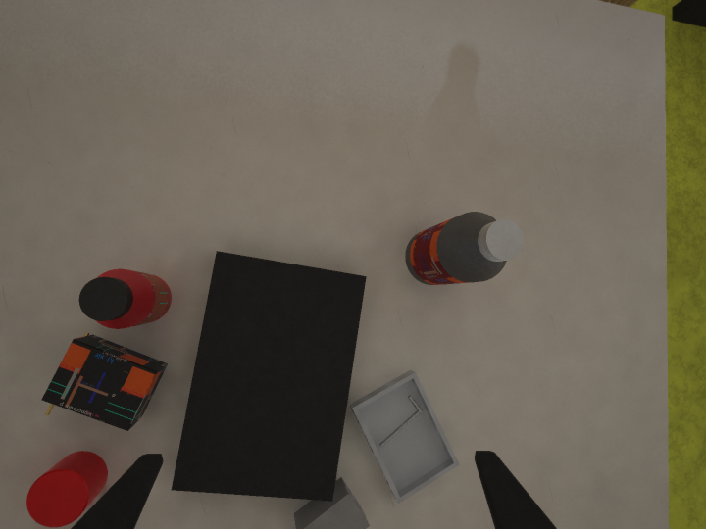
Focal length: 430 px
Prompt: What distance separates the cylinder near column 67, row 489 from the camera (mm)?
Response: 330 millimeters.

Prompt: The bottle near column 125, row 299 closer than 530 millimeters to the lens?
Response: Yep.

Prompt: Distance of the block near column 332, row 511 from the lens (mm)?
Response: 375 millimeters.

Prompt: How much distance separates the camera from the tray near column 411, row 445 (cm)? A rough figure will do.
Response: 43 centimeters.

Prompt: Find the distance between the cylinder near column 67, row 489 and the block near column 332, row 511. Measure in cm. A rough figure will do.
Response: 21 centimeters.

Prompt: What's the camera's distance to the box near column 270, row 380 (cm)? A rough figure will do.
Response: 38 centimeters.

